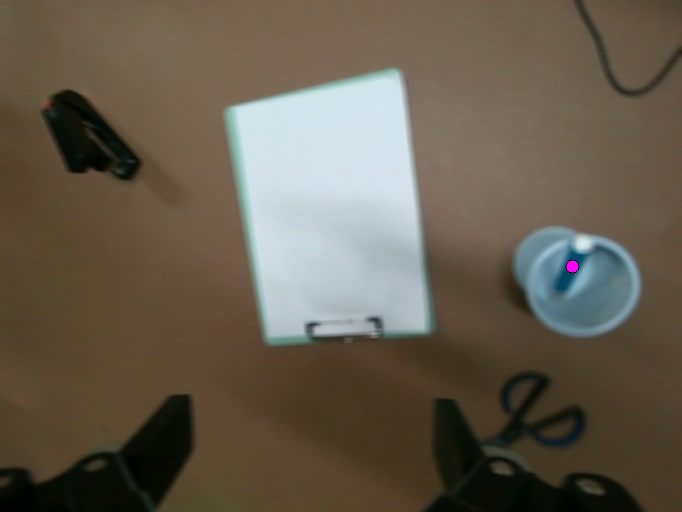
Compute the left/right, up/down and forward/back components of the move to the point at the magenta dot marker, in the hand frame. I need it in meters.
0.214 right, 0.029 up, 0.200 forward
